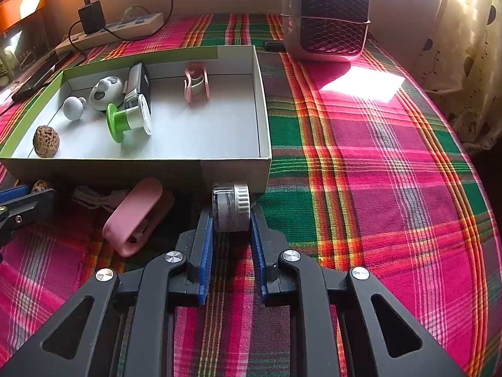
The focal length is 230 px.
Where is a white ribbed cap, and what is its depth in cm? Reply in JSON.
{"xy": [241, 205], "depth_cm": 11.0}
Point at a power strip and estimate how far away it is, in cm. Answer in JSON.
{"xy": [113, 32], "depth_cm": 34.7}
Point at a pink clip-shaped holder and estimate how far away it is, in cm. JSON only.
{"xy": [137, 215], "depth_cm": 11.1}
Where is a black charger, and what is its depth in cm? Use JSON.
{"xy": [92, 15], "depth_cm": 33.5}
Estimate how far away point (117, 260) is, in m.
0.115
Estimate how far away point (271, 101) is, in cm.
20.5
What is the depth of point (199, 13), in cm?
43.3
